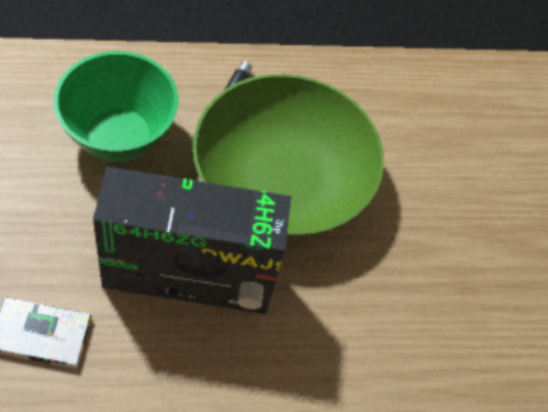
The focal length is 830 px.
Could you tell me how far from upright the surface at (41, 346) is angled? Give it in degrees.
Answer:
90
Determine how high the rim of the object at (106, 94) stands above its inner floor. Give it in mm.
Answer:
52
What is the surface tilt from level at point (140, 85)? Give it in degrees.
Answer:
65
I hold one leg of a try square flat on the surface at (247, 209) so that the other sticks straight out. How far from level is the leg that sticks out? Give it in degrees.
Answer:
90
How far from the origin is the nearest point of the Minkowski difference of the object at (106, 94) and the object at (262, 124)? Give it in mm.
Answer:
20
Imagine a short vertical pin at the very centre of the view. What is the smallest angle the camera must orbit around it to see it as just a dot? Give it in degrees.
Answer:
31
